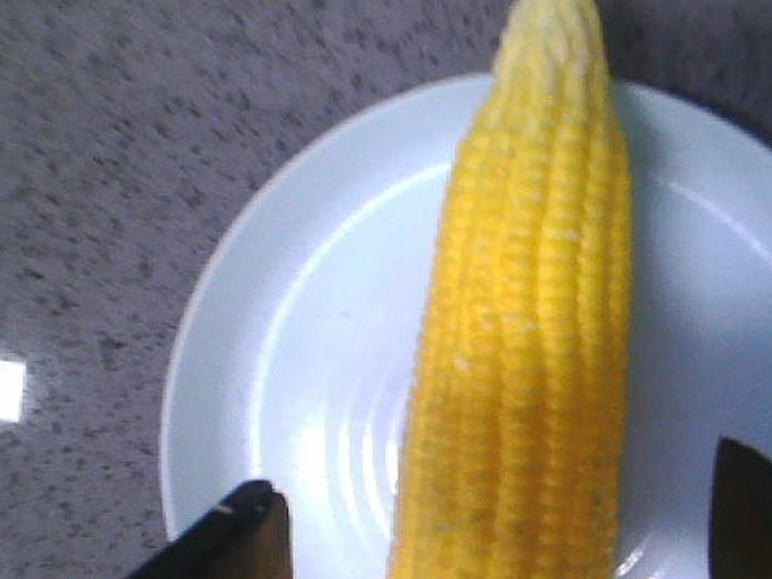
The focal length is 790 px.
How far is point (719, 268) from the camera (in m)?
0.188
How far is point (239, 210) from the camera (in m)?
0.224
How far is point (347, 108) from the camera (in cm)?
21.7
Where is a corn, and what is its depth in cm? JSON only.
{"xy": [500, 566], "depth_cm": 16.0}
